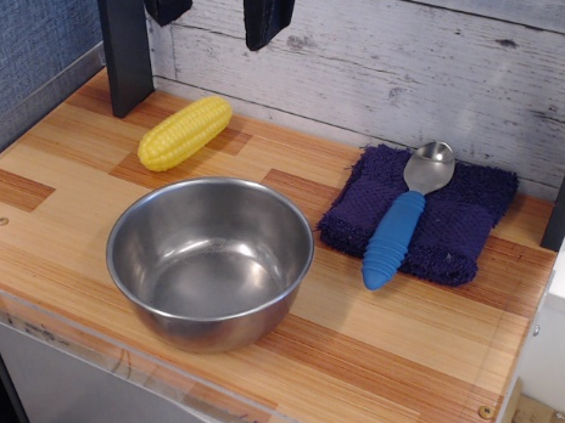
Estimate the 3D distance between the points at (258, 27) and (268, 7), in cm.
1.1
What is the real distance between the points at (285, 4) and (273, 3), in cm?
2.3
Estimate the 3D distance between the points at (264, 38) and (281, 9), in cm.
2.1
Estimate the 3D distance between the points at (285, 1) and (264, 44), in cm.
2.3
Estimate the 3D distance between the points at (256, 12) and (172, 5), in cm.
6.3
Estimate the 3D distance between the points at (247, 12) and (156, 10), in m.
0.06
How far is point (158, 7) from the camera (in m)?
0.36
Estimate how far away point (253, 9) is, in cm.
32.8
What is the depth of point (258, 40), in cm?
34.0
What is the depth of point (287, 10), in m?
0.35
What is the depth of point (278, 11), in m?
0.35
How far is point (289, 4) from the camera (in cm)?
34.5
